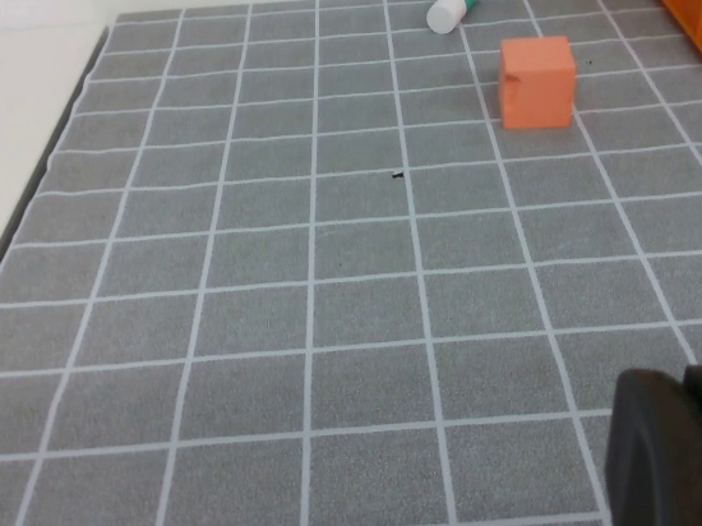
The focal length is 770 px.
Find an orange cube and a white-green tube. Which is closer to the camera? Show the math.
Orange cube: at (539, 72), depth: about 41.1 cm
White-green tube: at (456, 1), depth: about 53.3 cm
Comparison: 41.1 < 53.3
Answer: orange cube
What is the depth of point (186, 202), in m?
0.405
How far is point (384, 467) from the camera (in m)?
0.274
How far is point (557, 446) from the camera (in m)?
0.276
